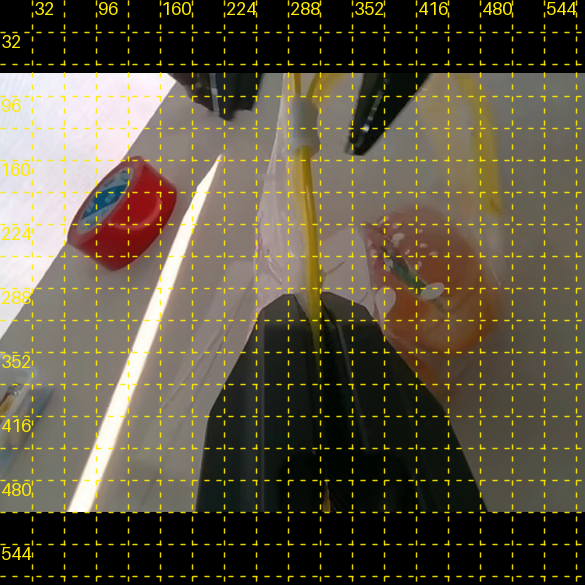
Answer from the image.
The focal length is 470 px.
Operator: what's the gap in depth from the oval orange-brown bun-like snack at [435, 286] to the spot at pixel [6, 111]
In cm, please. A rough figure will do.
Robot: 56
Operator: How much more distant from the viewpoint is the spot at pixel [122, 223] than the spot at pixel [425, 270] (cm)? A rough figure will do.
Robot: 26
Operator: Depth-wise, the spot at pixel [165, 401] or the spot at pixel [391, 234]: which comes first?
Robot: spot at pixel [391, 234]
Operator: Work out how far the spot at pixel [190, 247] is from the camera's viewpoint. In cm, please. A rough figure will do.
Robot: 39
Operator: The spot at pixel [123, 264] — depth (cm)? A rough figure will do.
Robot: 45
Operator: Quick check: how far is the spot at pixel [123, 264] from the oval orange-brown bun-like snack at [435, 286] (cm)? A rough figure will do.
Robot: 36
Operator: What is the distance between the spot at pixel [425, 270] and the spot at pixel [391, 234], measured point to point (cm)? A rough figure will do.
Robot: 2
